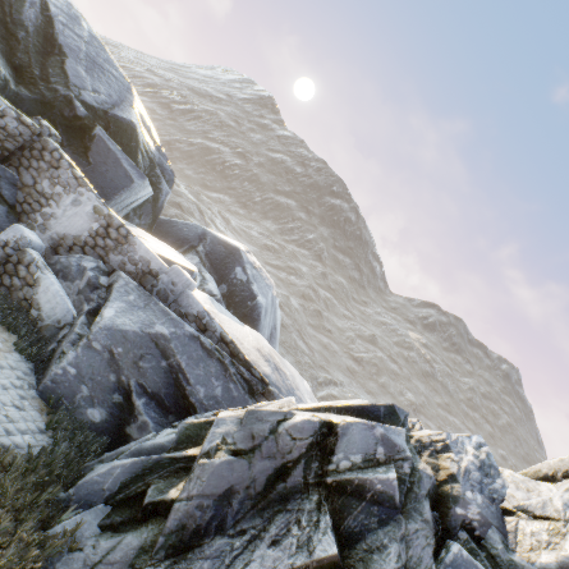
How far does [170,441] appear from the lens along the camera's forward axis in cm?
756

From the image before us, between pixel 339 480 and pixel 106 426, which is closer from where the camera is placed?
pixel 339 480

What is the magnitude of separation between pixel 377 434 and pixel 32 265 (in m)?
9.00

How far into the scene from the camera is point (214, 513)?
18.8 feet

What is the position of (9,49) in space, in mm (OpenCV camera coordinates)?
(-9323, -8132, 14495)

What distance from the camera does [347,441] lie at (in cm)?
622

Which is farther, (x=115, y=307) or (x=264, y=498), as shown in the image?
(x=115, y=307)

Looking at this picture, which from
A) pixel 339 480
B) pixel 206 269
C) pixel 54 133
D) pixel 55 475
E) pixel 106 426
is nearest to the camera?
pixel 339 480

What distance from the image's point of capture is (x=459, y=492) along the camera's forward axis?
589 centimetres

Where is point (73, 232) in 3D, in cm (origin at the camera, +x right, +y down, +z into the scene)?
(-556, -147, 1163)

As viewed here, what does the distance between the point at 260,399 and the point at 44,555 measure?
16.9 ft

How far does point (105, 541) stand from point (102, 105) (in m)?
15.0

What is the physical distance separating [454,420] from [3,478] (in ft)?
238

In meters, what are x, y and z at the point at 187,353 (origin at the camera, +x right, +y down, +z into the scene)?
(-2.06, 1.46, 9.53)

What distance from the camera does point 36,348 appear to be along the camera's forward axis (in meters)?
9.38

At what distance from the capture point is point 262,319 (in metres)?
20.4

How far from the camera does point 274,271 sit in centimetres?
6134

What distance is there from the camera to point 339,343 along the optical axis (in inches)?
2304

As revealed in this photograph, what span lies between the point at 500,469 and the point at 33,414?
8227 mm

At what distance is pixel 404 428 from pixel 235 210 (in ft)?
245

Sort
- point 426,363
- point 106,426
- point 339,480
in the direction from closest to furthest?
point 339,480
point 106,426
point 426,363

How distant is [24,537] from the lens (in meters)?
5.58
